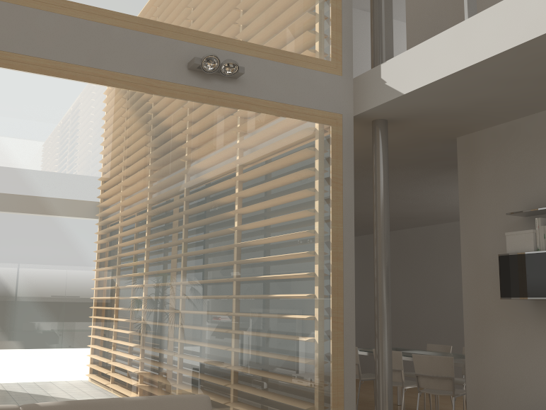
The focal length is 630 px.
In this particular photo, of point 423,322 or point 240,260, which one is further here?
point 423,322

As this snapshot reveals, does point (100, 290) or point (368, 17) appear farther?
point (368, 17)

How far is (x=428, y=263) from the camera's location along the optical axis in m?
10.9

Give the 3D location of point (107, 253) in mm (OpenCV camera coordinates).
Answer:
(-984, 286, 3727)

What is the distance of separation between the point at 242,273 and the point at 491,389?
2.16 m

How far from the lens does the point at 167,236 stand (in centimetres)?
392

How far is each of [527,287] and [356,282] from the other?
8594 mm

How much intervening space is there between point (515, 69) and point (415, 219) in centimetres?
658

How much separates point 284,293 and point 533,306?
5.89 feet

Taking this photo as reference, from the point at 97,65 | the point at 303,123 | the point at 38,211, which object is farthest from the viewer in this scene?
the point at 303,123

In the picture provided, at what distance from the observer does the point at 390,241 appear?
39.0 feet

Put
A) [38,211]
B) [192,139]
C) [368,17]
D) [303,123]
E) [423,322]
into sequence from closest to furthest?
[38,211]
[192,139]
[303,123]
[368,17]
[423,322]

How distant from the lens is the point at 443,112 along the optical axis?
464cm

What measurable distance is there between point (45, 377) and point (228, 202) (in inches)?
60.2

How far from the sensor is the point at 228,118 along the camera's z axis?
4.23m

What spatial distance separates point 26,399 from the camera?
3.41 metres

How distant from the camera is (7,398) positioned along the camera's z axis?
3369mm

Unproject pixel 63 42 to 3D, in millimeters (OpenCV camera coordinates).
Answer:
(-1269, -984, 3761)

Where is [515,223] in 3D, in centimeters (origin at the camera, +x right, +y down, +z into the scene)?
(181, 14, 470)

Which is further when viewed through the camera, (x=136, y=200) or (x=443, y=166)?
(x=443, y=166)

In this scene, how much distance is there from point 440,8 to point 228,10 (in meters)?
2.26

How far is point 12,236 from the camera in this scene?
348 centimetres

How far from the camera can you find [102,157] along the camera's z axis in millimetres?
3786
